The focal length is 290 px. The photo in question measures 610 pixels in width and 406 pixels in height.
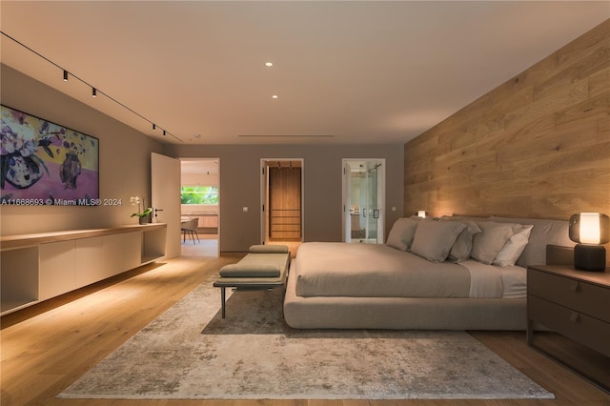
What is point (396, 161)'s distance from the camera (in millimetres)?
6406

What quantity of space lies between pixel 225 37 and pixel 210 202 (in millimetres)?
9497

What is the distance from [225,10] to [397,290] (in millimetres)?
2538

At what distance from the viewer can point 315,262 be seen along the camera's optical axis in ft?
9.09

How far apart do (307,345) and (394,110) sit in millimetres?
3335

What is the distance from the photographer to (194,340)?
231 centimetres

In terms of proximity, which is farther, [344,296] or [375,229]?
[375,229]

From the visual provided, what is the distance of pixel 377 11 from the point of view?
2051 millimetres

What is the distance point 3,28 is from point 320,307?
10.9ft

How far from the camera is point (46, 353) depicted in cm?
215

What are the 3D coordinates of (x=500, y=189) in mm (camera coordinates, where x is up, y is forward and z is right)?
(154, 3246, 2186)

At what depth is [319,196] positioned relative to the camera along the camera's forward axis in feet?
21.2

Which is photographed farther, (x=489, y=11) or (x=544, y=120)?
(x=544, y=120)

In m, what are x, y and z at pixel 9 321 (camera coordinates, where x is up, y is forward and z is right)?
(-1.11, 2.73, -2.78)

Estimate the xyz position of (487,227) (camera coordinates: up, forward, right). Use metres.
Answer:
(-0.24, 2.89, 1.81)

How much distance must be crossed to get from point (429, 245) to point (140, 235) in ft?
13.8

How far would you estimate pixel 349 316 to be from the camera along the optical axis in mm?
2445

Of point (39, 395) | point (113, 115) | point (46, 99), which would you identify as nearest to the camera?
point (39, 395)

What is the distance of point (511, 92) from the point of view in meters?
3.10

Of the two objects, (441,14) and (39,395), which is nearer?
(39,395)

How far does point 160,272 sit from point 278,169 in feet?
18.5

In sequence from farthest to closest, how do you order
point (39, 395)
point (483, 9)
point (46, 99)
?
point (46, 99) → point (483, 9) → point (39, 395)

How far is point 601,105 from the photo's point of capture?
85.5 inches
